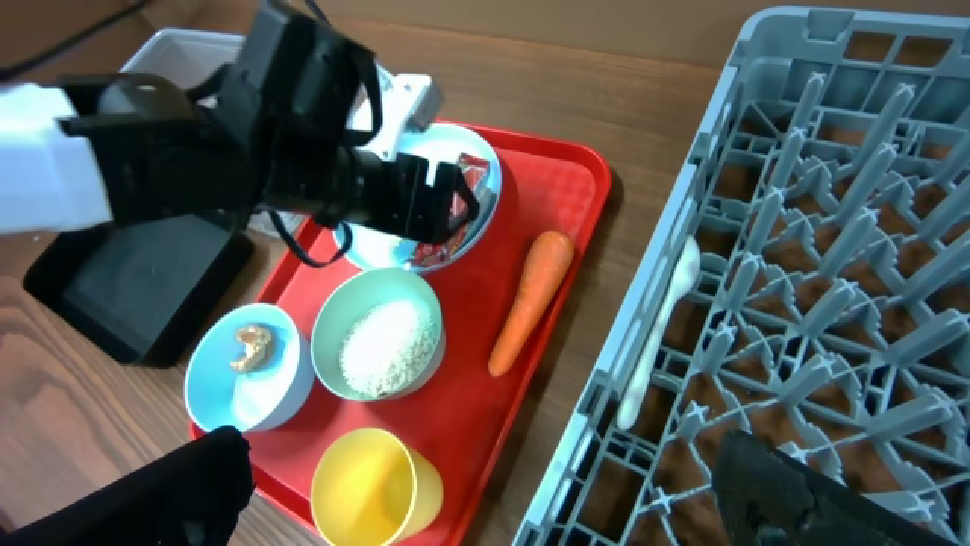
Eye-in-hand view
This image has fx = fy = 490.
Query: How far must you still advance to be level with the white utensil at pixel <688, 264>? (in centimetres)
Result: 26.8 cm
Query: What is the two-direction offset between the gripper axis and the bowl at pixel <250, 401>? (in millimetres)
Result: 217 mm left; 230 mm down
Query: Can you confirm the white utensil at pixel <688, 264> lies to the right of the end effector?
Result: yes
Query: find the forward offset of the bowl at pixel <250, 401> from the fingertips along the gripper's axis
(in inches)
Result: 11.6 in
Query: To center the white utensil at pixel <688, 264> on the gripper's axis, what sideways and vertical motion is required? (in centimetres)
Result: 15.5 cm right; 7.7 cm down
